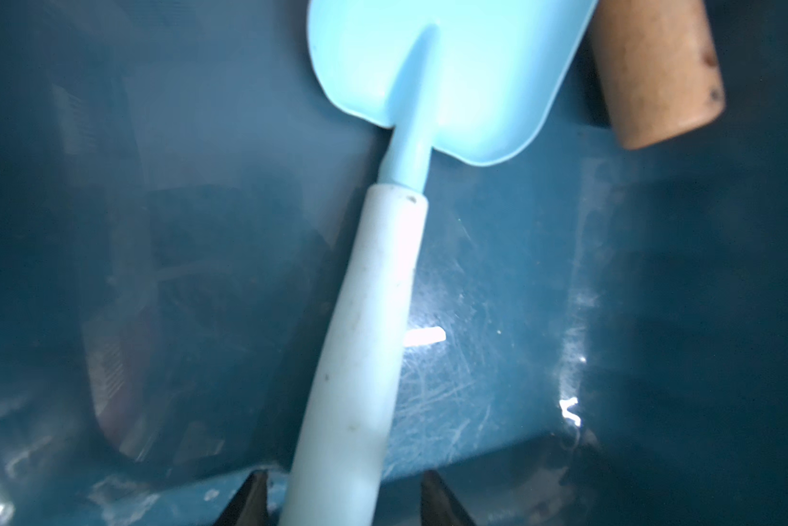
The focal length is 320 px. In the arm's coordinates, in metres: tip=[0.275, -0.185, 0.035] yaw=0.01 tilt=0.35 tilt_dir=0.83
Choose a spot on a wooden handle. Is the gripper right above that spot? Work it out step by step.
Wooden handle: pixel (655, 54)
Going straight down, the gripper lands at: (349, 459)
Offset right in the image ~ 0.084 m
Offset up in the image ~ 0.106 m
Image right, in the arm's axes = (cos(yaw), sin(yaw)) = (cos(0.01), sin(0.01)) = (1.000, 0.010)
Image up, in the arm's axes = (-sin(yaw), cos(yaw)) = (-0.010, 1.000)
Move = offset right * image right + offset up * image up = 0.084 * (1.000, 0.010) + 0.106 * (-0.010, 1.000) = (0.083, 0.107) m
Goal = tip + move = (0.275, -0.185) + (0.083, 0.107) = (0.358, -0.078) m
Length of the move = sqrt(0.083**2 + 0.107**2) = 0.135 m
Lined up (within 0.02 m)? 0.135 >= 0.02, so no
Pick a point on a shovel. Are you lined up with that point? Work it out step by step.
Shovel: pixel (447, 70)
Going straight down, the gripper lands at: (349, 459)
Offset right in the image ~ 0.034 m
Offset up in the image ~ 0.105 m
Image right, in the arm's axes = (cos(yaw), sin(yaw)) = (cos(0.01), sin(0.01)) = (1.000, 0.010)
Image up, in the arm's axes = (-sin(yaw), cos(yaw)) = (-0.010, 1.000)
Move = offset right * image right + offset up * image up = 0.034 * (1.000, 0.010) + 0.105 * (-0.010, 1.000) = (0.033, 0.105) m
Goal = tip + move = (0.275, -0.185) + (0.033, 0.105) = (0.308, -0.080) m
Length of the move = sqrt(0.033**2 + 0.105**2) = 0.110 m
Lined up (within 0.02 m)? 0.110 >= 0.02, so no
